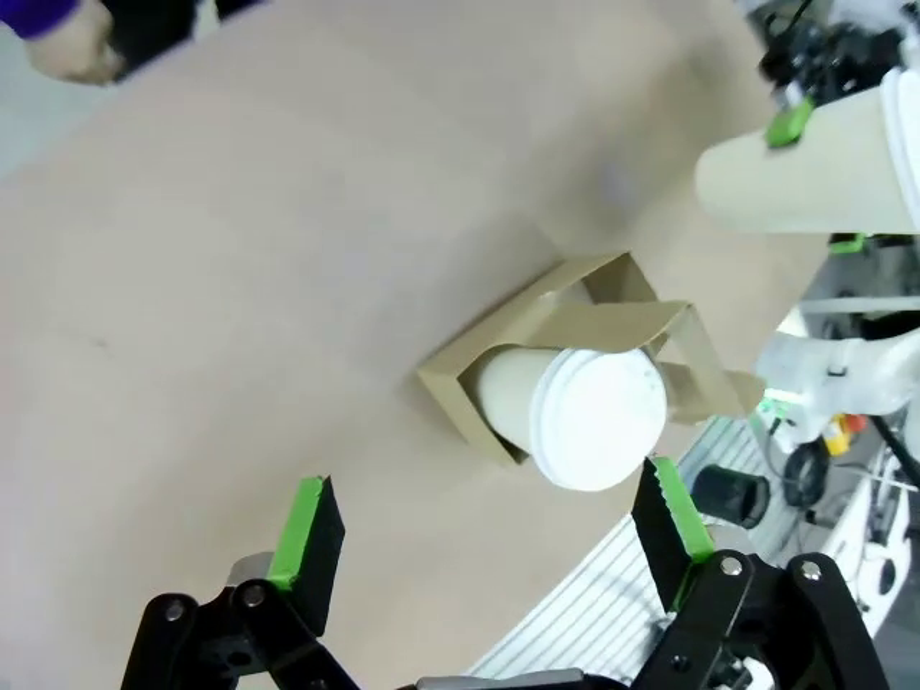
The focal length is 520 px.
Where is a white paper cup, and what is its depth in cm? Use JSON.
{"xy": [585, 410], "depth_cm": 27.1}
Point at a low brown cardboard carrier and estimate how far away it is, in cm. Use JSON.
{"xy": [627, 319], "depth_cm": 27.6}
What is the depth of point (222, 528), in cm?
36.7
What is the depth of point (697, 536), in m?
0.10
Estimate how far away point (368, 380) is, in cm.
41.2
